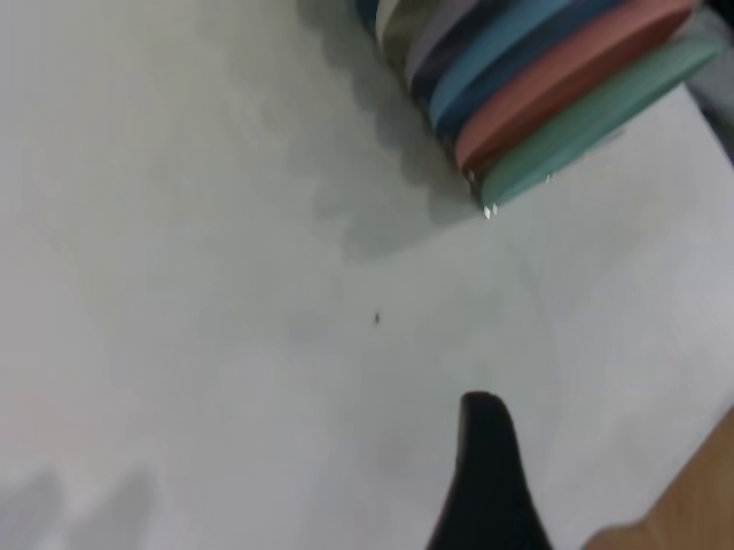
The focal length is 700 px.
What's the actual width across the green plate at (598, 114)? In cm, please. Roughly is fine.
3 centimetres
Give me the range from the camera to the green plate at (598, 114). In cm, please. Roughly is fine.
46 centimetres
Looking at this picture, how long is the green plate at (598, 114)? In cm, please. Roughly is fine.
19 centimetres
